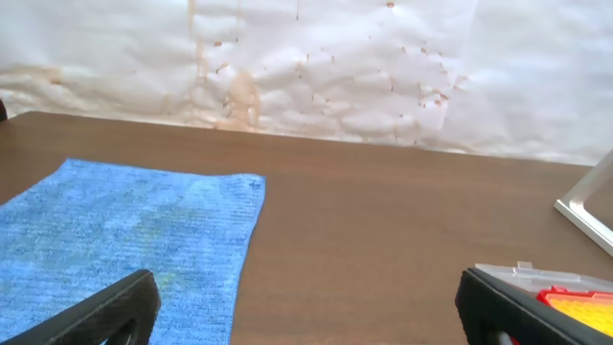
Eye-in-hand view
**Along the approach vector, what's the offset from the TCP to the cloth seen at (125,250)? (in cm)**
16.7 centimeters.

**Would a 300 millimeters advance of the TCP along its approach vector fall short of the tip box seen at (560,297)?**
Nope.

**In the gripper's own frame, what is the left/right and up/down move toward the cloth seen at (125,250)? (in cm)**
Left by 19.1 centimeters; down by 13.9 centimeters.

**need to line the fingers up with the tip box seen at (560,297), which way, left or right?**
Right.

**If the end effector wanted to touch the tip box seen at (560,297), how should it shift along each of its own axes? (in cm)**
Right by 22.2 centimeters; down by 14.4 centimeters; forward by 13.8 centimeters.

